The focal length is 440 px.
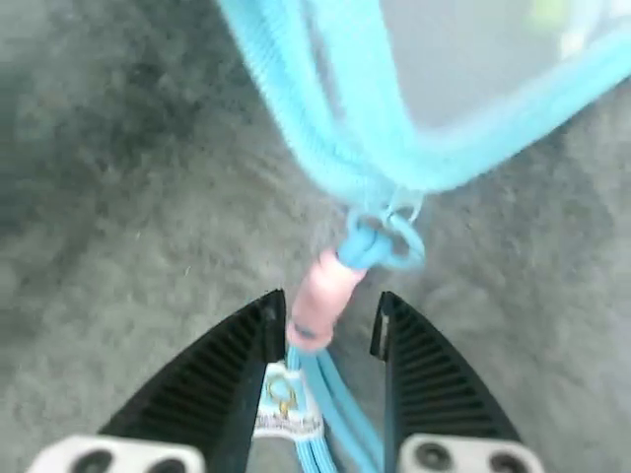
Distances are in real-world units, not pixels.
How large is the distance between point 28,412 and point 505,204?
187mm

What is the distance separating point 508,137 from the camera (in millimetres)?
157

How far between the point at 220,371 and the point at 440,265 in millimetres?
94

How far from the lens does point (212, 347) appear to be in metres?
0.10

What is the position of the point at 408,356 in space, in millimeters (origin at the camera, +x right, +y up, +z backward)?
(20, -28, -105)

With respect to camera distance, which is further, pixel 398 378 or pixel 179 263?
pixel 179 263

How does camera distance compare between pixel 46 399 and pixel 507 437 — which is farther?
pixel 46 399

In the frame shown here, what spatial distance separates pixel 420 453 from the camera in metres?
0.07

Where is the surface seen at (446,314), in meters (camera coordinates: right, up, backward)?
(0.045, -0.029, -0.166)

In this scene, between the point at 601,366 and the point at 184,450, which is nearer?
the point at 184,450

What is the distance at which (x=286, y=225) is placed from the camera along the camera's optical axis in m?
0.16

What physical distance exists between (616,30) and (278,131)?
12.5 cm

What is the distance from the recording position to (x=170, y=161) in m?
0.15

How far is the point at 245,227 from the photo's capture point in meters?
0.16

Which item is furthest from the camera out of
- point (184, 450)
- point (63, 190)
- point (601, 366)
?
point (601, 366)

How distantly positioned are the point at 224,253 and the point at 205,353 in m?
0.06

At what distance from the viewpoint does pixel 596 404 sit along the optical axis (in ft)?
0.58

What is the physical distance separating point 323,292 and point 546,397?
0.10 meters

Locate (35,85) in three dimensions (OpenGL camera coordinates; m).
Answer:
(-0.094, 0.050, -0.145)

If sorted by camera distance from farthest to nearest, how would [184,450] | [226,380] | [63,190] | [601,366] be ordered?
[601,366] → [63,190] → [226,380] → [184,450]

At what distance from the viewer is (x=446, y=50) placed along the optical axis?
154 mm

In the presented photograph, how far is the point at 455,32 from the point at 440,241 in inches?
2.87

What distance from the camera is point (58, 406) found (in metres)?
0.16
